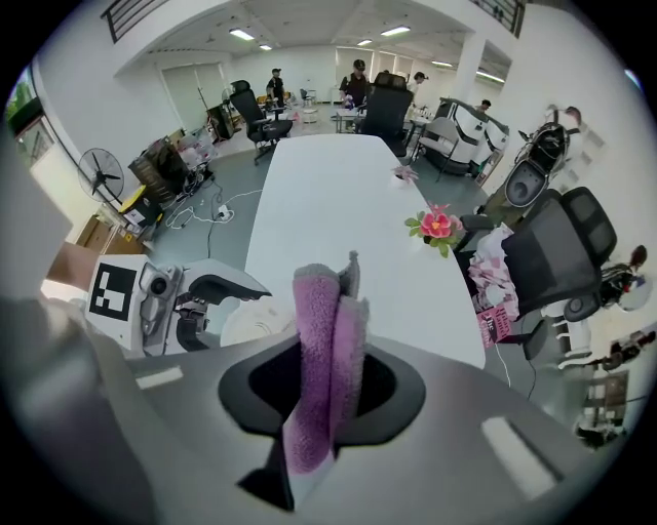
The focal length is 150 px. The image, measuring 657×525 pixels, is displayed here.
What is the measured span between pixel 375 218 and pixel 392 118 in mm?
1768

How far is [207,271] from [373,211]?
1.484 feet

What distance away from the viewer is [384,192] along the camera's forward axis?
51.5cm

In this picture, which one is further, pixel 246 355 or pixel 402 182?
pixel 402 182

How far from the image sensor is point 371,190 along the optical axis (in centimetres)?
52.0

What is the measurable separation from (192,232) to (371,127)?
7.791 feet

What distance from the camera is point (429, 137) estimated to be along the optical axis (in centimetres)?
171.2

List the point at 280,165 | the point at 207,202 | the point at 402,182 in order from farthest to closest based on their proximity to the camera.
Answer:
the point at 207,202, the point at 280,165, the point at 402,182

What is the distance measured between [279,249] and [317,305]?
0.351 metres

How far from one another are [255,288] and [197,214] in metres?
2.108

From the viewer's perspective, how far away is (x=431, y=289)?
34.6 cm

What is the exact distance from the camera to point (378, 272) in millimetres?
372

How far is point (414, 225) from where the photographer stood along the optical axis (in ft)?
1.116

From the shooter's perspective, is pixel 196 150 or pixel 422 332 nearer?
pixel 422 332

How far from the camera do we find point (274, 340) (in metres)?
0.076

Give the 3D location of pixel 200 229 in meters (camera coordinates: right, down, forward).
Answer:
(-1.401, -0.294, 1.438)

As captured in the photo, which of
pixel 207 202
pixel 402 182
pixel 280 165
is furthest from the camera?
pixel 207 202

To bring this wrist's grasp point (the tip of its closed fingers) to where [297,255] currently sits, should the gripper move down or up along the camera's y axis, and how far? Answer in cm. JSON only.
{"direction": "up", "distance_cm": 5.3}

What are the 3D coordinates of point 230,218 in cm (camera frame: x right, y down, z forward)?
(-103.4, -39.4, 149.1)

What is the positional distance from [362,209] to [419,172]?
2106mm

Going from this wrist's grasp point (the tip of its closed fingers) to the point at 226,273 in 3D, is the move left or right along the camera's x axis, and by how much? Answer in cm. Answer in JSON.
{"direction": "left", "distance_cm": 10.6}

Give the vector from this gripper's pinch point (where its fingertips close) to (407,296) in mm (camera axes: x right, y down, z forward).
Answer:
(198, 45, 233)

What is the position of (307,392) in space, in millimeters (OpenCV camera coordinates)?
(-11, 77, 70)

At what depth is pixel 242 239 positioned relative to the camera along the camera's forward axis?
1.360 m

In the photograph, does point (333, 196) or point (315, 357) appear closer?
point (315, 357)

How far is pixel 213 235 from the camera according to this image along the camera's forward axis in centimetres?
139.2

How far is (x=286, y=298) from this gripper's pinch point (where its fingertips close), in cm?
25.4
